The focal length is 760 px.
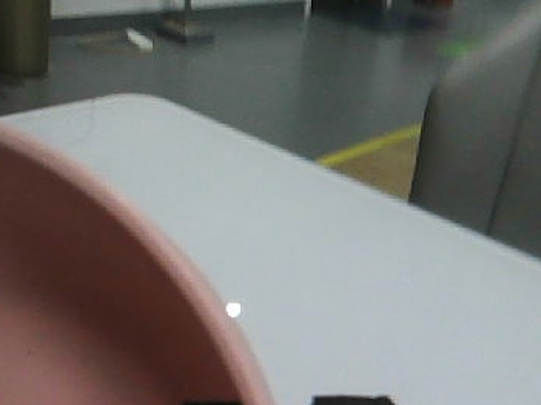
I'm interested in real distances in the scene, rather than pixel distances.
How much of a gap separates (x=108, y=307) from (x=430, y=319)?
1.426ft

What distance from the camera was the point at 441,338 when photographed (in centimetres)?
52.8

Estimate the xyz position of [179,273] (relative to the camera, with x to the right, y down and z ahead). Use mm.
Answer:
(-13, 10, 106)

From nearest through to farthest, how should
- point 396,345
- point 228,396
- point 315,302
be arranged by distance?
point 228,396 → point 396,345 → point 315,302

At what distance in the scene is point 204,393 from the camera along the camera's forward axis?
13.2 cm

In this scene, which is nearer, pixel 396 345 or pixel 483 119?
pixel 396 345

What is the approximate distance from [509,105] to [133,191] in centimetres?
61.3

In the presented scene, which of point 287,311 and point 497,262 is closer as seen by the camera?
point 287,311

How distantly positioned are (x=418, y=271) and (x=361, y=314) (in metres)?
0.091

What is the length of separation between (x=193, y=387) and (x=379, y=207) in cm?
58.0

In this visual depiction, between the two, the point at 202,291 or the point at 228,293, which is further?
the point at 228,293

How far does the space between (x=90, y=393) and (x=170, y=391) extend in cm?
2.0

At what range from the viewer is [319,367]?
0.476 meters

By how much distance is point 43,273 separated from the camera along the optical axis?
14.6 centimetres

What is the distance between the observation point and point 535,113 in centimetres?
107.0

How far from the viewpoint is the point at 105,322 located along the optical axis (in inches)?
5.77

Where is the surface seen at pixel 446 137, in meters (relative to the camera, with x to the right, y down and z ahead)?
(0.244, -0.089, 1.065)

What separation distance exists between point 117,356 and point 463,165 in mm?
983

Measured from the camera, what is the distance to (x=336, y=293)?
56.3 cm

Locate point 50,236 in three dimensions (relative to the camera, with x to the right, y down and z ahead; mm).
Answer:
(-40, 6, 138)

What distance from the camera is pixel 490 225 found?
112.3cm

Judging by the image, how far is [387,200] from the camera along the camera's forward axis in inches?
28.17

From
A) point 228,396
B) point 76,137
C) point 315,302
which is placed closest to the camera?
point 228,396
